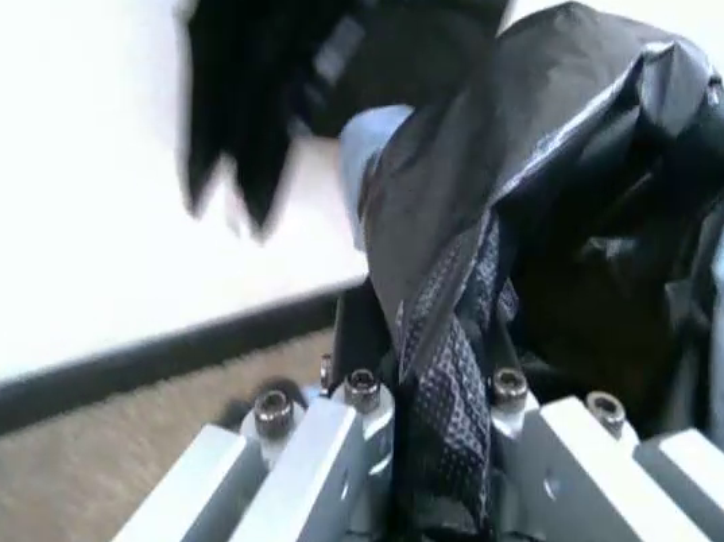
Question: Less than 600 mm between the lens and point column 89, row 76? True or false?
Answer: True.

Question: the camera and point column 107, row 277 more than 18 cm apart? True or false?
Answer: True.

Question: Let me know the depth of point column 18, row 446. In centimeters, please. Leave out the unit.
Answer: 42.1

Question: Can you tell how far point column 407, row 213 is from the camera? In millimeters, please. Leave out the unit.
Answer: 114

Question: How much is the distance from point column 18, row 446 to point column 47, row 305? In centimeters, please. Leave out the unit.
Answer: 13.3

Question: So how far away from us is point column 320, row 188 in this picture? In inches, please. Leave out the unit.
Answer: 17.4

